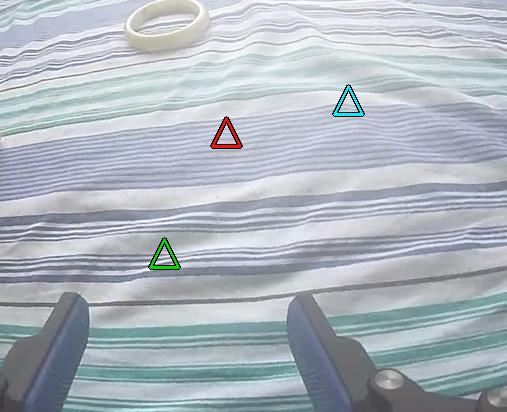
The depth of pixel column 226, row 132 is 25 centimeters.
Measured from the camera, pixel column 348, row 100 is 25 centimeters away.
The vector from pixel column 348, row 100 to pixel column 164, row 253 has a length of 15 centimeters.
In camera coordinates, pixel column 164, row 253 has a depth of 20 centimeters.
